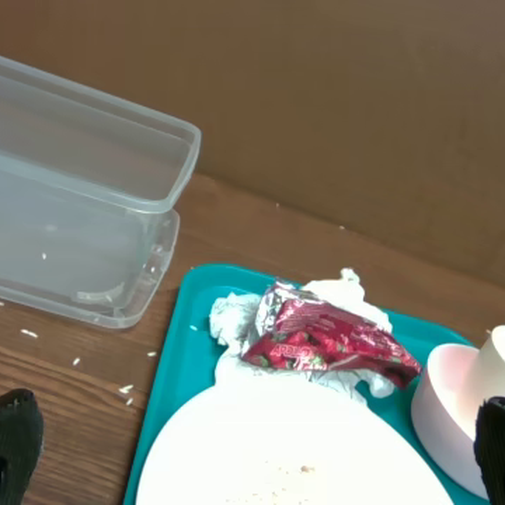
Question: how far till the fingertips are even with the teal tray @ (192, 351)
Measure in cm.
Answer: 19.6

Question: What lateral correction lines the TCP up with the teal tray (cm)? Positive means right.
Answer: -5.0

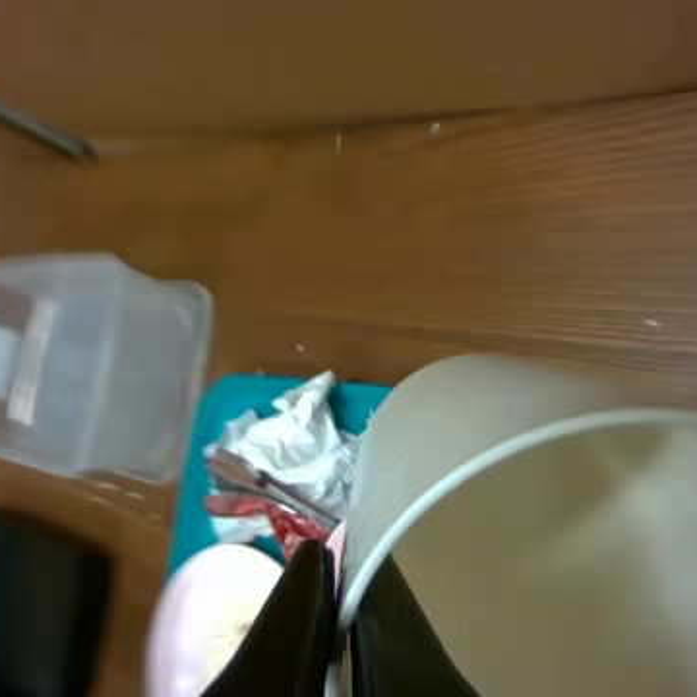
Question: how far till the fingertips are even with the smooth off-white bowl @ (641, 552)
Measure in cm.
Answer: 3.0

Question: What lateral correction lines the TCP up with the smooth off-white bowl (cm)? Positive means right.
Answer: +6.3

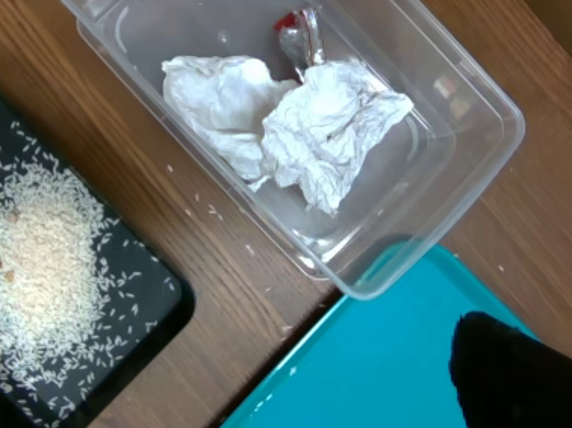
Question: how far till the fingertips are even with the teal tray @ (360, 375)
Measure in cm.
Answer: 23.1

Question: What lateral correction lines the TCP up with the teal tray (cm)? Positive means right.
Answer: +12.4

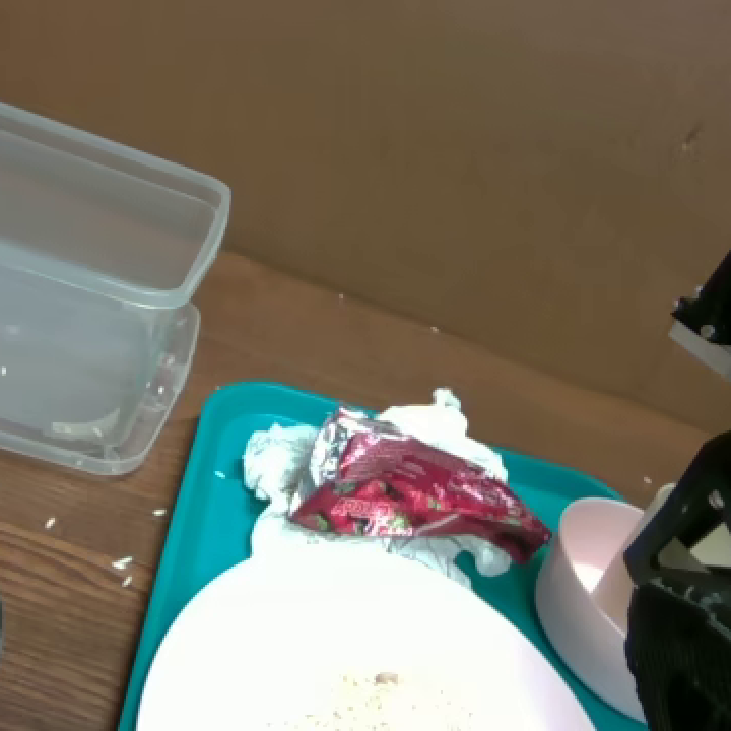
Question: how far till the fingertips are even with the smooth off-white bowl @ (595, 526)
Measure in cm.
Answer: 20.5

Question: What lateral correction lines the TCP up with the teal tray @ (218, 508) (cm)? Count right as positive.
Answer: -5.0

